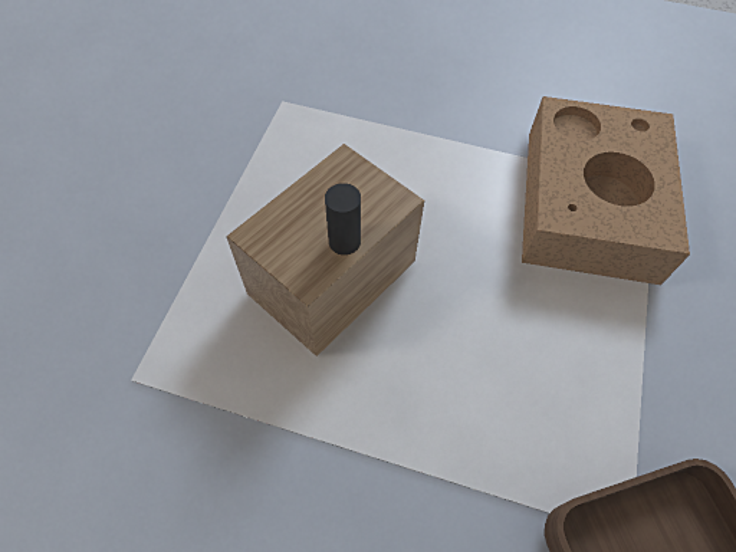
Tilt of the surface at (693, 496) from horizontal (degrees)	0
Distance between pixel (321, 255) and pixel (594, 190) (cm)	21.3
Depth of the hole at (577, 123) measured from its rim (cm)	0.8
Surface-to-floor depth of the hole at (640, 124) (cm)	0.5
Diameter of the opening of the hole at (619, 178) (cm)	4.6
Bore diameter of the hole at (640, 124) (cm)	1.3
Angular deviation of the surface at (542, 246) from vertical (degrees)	0
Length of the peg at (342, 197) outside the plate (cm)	3.9
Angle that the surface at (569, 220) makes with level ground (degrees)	0
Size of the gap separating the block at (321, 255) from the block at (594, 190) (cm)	7.3
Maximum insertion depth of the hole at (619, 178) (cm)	2.5
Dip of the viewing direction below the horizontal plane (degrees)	60
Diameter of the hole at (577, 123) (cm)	3.3
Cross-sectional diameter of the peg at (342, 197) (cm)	1.8
